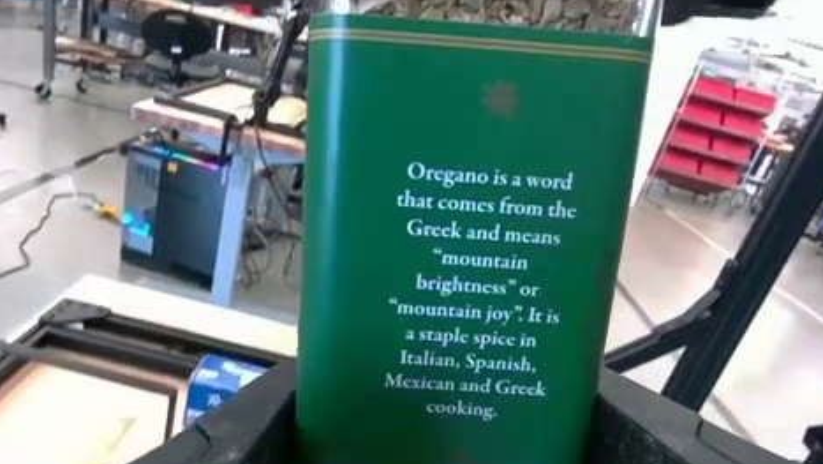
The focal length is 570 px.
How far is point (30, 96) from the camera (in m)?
4.873
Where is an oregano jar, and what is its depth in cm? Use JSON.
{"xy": [460, 253], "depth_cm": 7.4}
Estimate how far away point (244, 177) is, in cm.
221.6
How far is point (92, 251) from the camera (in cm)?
274.4
